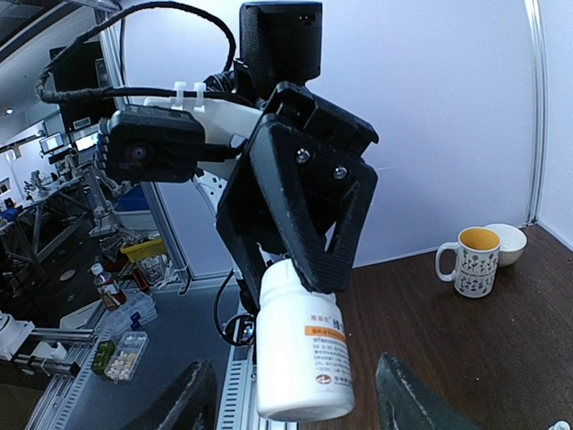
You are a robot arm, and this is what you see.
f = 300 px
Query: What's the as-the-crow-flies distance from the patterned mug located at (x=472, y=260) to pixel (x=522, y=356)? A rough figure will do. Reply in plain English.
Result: They're about 20 centimeters apart.
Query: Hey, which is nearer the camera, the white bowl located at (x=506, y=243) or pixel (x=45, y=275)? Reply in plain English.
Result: The white bowl located at (x=506, y=243), by the look of it.
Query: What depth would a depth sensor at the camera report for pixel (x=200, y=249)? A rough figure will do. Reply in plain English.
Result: About 75 centimeters from the camera.
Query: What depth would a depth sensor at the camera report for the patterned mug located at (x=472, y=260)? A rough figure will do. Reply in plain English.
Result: The patterned mug located at (x=472, y=260) sits about 48 centimeters away.
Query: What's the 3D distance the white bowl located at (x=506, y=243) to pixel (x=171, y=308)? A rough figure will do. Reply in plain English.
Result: The distance is about 81 centimeters.
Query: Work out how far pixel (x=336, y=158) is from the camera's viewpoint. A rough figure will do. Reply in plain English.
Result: Depth: 15 centimeters.
